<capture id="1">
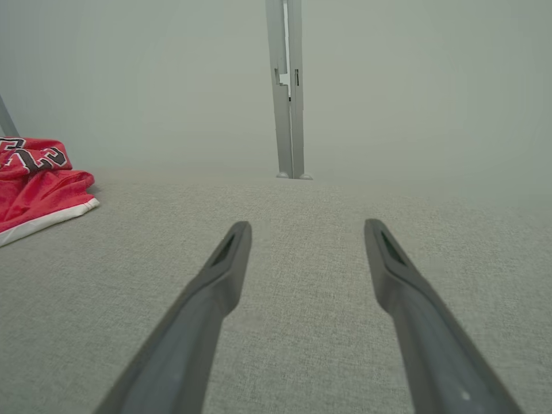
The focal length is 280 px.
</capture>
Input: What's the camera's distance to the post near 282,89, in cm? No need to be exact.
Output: The post near 282,89 sits about 69cm away.
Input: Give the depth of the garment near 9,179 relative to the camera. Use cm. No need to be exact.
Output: I'd estimate 40cm.
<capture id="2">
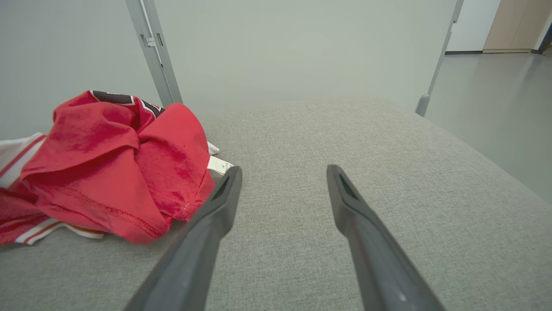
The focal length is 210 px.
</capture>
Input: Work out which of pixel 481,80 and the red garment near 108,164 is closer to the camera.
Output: The red garment near 108,164 sits closer.
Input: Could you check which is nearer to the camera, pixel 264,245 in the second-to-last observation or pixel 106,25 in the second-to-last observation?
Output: It looks like pixel 264,245 in the second-to-last observation is nearer.
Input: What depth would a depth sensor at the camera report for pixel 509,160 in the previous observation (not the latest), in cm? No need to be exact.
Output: It's 60cm away.
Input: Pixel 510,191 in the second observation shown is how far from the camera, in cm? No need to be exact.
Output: It's roughly 25cm from the lens.
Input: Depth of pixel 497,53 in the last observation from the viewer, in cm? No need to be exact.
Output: I'd estimate 305cm.
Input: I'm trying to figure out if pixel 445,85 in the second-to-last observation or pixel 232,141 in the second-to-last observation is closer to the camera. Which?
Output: Looks like pixel 445,85 in the second-to-last observation.
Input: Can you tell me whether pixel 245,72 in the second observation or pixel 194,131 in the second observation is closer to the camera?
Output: The nearer one is pixel 194,131 in the second observation.
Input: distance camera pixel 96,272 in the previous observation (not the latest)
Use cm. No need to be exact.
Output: The camera is 29cm from pixel 96,272 in the previous observation (not the latest).
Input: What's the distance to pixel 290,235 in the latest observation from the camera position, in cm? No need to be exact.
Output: It's 21cm away.
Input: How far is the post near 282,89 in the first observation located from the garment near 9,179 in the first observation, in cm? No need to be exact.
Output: Straight line: 54cm.
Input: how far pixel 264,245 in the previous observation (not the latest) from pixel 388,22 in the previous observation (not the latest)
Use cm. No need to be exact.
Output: Around 54cm.
